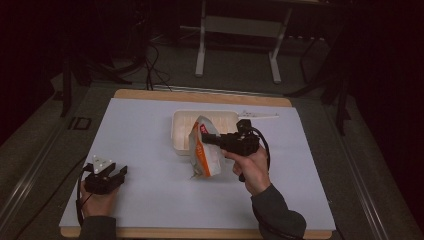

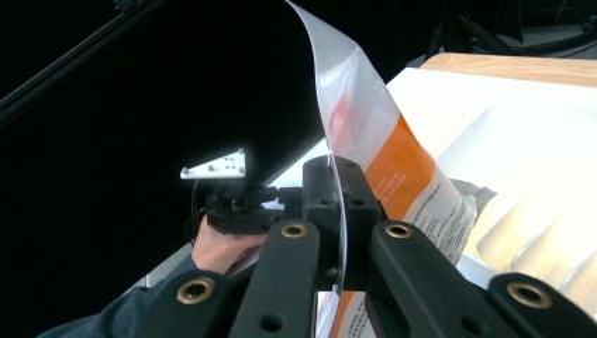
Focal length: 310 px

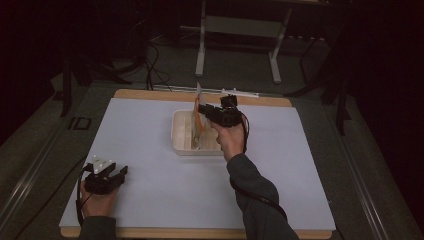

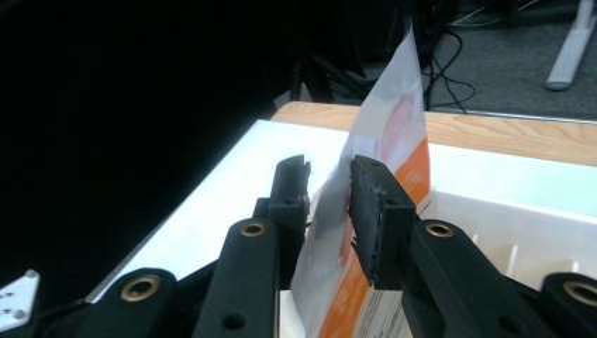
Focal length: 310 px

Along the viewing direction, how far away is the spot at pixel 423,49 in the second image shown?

147.6 cm

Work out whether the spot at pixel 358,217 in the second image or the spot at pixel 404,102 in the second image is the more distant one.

the spot at pixel 404,102 in the second image

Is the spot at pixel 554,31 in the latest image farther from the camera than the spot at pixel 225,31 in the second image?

yes

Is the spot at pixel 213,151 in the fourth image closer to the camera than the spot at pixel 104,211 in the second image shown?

no

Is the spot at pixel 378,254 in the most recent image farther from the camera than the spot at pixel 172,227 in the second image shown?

no

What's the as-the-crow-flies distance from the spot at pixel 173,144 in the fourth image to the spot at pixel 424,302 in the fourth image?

116.6 cm

